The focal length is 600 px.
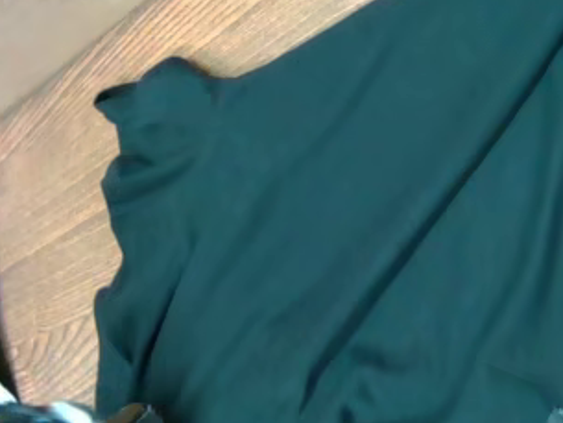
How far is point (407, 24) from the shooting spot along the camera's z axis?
40.1cm

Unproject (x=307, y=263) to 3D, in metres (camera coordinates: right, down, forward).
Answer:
(0.021, 0.039, 0.448)

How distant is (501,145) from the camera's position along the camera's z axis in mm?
356

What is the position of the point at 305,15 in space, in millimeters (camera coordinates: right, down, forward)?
(20, -149, 458)

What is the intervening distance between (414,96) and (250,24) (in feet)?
0.546

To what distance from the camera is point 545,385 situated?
13.15 inches

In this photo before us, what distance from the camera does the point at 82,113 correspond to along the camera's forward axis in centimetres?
63.3

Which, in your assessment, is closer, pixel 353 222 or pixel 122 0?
pixel 353 222

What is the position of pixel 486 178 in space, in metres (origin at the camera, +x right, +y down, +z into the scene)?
(0.128, -0.021, 0.362)

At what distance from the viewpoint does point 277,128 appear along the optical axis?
46.9cm

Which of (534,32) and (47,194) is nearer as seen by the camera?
(534,32)

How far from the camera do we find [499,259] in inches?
13.97

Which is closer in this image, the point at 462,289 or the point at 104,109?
the point at 462,289

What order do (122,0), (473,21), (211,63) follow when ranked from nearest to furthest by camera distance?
(473,21), (211,63), (122,0)

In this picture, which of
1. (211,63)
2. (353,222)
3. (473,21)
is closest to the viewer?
(473,21)

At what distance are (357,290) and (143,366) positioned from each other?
24.2cm

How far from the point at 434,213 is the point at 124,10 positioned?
368 millimetres

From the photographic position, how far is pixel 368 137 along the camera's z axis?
0.418 metres

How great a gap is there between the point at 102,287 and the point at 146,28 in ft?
0.819

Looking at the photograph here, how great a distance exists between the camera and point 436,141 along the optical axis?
384mm

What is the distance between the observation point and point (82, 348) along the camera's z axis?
2.035ft

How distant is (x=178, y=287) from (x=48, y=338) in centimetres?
20.9

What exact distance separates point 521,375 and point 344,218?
160mm
